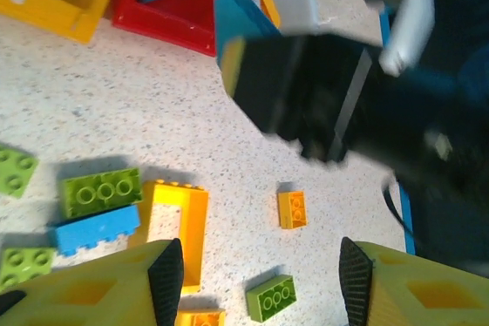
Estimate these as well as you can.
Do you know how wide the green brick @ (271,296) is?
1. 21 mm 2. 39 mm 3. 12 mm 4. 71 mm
2

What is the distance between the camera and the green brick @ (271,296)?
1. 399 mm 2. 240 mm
1

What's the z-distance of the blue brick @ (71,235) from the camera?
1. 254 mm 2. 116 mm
1

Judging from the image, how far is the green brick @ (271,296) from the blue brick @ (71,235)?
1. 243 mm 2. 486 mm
1

